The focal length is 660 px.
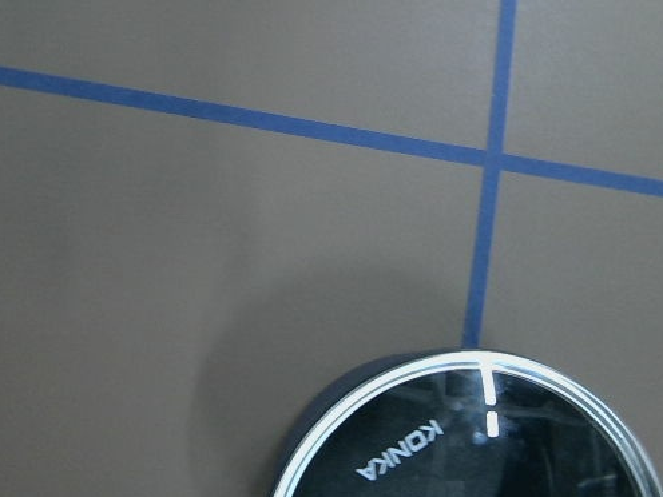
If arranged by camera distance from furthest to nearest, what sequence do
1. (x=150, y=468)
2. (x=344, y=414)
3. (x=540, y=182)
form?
(x=540, y=182), (x=150, y=468), (x=344, y=414)

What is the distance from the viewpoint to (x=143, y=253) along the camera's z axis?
0.351m

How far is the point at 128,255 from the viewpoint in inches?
13.82

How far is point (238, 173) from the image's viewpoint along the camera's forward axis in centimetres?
35.8

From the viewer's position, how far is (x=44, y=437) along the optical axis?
1.115 feet

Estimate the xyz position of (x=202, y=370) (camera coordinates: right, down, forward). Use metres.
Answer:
(-0.067, 0.064, 0.346)

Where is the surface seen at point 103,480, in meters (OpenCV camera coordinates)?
(-0.115, 0.117, 0.339)

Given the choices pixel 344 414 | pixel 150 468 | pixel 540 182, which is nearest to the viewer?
pixel 344 414

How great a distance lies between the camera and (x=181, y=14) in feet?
1.197

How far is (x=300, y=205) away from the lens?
1.174 ft

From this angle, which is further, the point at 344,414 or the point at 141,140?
the point at 141,140

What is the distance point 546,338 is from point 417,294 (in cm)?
7.7

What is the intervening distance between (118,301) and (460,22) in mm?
243

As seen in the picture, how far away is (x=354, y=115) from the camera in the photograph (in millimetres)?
364

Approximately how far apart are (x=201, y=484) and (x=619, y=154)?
0.967 ft

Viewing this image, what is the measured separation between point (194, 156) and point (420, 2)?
15.4 cm

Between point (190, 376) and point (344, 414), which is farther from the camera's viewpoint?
point (190, 376)

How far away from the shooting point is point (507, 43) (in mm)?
373

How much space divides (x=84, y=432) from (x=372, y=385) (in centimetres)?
15.5

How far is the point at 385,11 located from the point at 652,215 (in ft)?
0.636

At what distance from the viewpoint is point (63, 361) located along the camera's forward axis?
344 millimetres

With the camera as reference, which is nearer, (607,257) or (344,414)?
(344,414)

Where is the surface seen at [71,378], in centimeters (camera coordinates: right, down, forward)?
(-13.1, 6.6, 34.3)
